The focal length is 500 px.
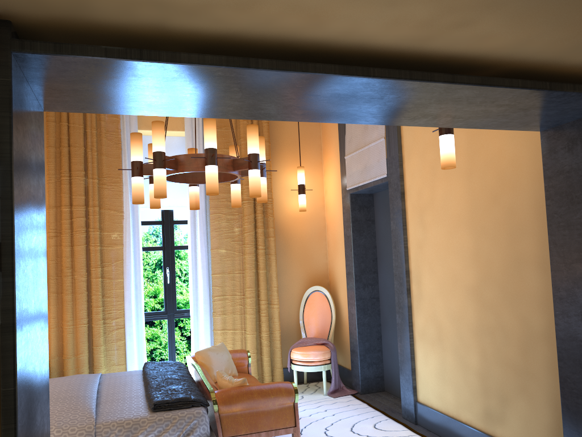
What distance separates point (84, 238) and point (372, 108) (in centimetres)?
398

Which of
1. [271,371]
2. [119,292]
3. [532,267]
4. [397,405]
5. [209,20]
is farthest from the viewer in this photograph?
[271,371]

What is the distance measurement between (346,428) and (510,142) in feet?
8.79

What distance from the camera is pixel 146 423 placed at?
317 centimetres

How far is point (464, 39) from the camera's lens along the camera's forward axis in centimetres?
170

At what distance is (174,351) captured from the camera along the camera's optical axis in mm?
5850

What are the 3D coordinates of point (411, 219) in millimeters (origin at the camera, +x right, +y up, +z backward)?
(1051, 85, -4407)

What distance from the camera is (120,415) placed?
10.6 feet

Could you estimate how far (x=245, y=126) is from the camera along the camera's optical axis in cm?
581

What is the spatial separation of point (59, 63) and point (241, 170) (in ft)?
8.26

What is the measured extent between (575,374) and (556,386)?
0.45 meters

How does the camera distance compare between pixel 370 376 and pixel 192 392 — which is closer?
pixel 192 392

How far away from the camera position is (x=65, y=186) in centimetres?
517

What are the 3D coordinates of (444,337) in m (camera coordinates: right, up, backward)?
(1.22, -0.85, -3.99)

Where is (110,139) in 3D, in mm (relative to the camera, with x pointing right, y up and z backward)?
(-1931, 962, -5393)

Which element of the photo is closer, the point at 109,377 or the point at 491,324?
the point at 491,324

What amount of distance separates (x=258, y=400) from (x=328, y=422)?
129 centimetres

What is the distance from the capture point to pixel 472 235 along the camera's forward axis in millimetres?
3635

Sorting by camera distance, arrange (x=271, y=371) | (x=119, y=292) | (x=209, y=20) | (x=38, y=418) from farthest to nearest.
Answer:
(x=271, y=371), (x=119, y=292), (x=38, y=418), (x=209, y=20)

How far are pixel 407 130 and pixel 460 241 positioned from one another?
1184mm

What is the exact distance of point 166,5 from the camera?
1386 mm

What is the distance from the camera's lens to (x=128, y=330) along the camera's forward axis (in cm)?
531

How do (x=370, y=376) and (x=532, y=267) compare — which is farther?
(x=370, y=376)
